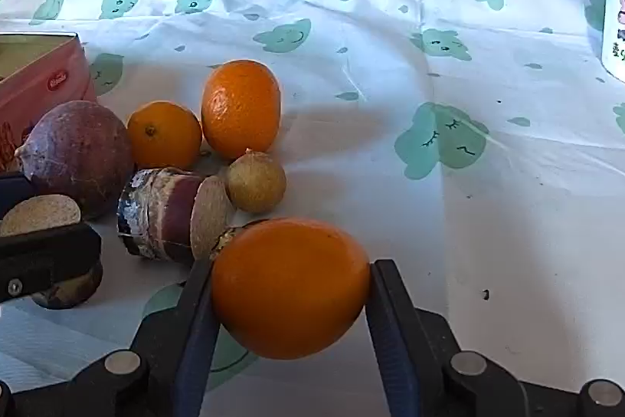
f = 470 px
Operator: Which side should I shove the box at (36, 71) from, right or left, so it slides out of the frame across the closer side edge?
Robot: Right.
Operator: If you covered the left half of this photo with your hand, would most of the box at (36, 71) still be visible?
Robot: No.
